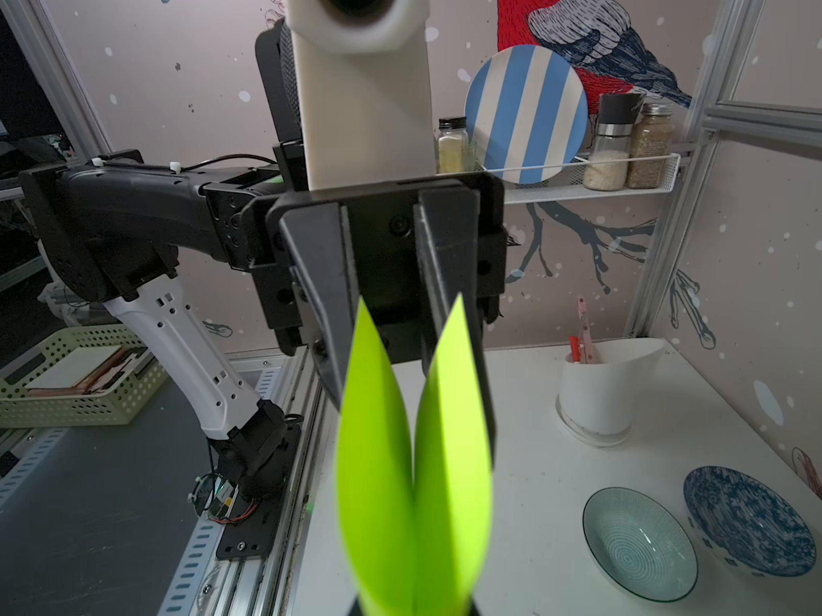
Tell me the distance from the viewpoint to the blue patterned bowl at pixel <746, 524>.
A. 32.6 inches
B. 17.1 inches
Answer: B
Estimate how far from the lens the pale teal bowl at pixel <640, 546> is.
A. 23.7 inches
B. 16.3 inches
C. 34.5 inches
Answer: B
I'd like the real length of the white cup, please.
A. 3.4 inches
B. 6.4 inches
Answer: B
